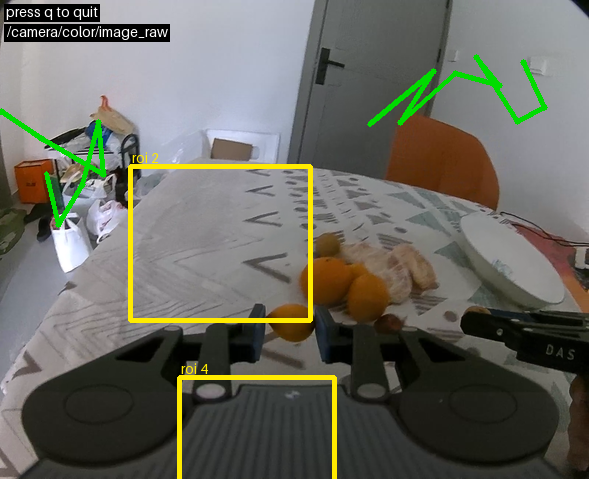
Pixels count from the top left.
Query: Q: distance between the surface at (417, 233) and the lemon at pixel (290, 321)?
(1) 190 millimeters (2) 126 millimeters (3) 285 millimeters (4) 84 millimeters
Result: (3)
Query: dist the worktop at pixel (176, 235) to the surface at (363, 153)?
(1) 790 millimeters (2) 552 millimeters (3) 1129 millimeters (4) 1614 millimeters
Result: (4)
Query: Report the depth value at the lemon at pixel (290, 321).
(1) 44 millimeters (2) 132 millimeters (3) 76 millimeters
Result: (2)
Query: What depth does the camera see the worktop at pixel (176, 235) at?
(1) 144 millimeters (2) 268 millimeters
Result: (2)
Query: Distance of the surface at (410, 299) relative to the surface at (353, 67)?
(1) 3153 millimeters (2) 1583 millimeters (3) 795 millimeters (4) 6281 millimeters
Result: (2)
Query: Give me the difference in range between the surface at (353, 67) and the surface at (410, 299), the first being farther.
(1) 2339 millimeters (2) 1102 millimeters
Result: (2)
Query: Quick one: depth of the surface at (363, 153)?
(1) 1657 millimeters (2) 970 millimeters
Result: (1)
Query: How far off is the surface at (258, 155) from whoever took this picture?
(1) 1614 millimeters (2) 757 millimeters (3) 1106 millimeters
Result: (1)
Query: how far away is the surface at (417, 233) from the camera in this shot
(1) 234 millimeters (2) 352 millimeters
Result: (2)
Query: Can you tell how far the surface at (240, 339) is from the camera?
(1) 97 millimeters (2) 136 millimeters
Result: (1)
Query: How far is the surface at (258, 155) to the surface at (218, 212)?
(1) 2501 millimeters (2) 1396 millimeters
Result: (2)
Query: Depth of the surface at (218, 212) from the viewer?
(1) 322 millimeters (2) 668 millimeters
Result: (1)
